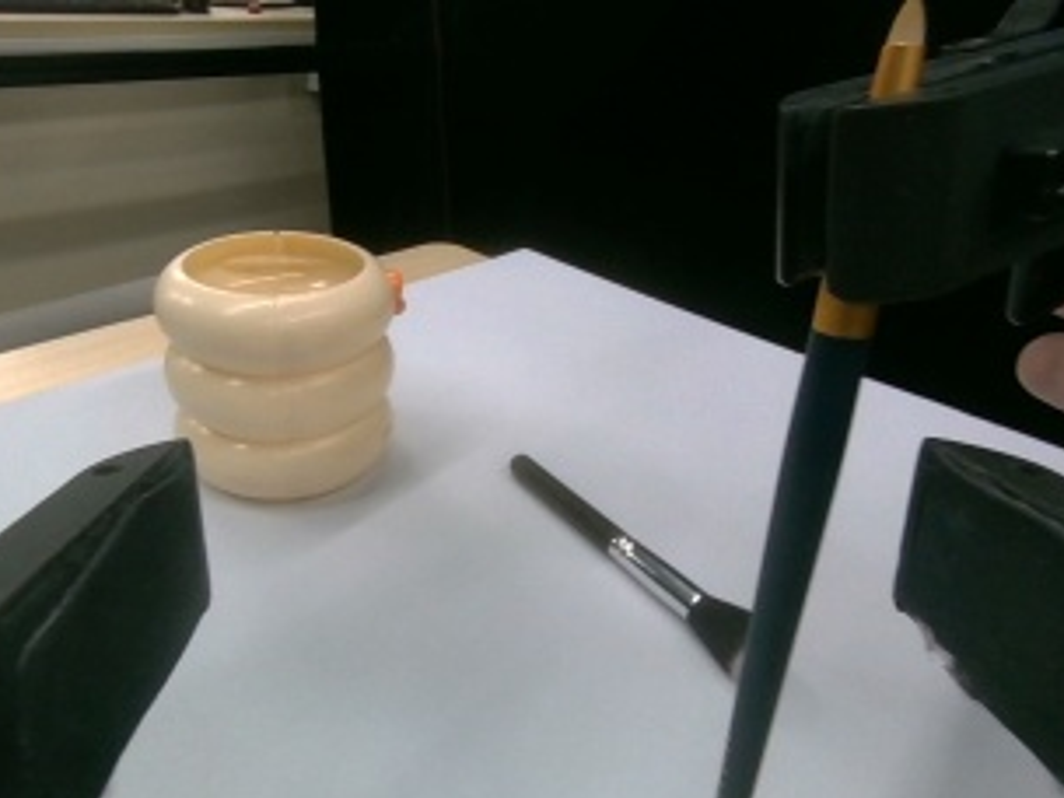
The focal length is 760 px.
To remove the cup from the shot by discarding one half, right or left, which half goes?
Answer:
left
Swinging the camera right or left: which one points it more at the cup?
Answer:
left
